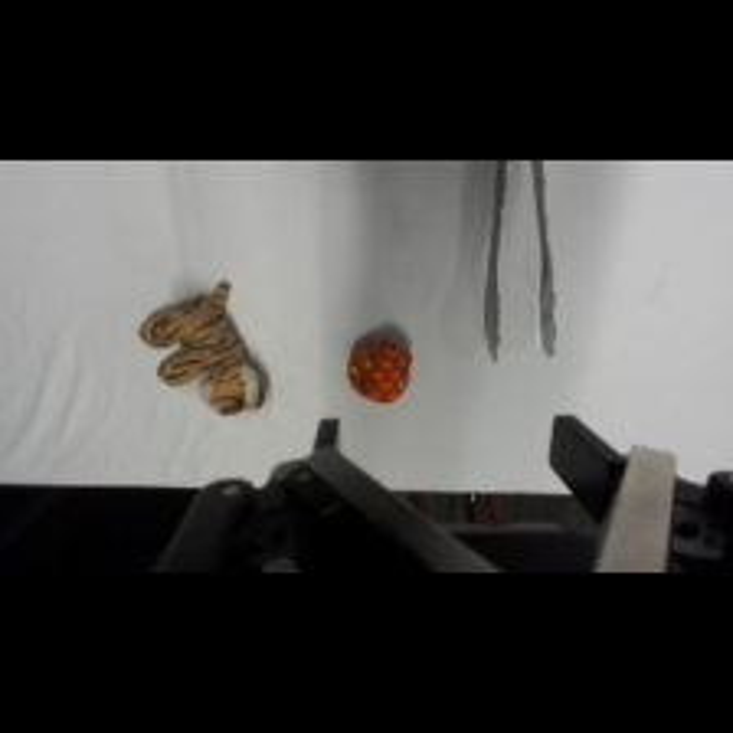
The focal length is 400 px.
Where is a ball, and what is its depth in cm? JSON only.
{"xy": [377, 368], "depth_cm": 38.9}
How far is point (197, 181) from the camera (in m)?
0.371
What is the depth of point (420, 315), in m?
0.418
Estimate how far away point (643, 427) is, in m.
0.461
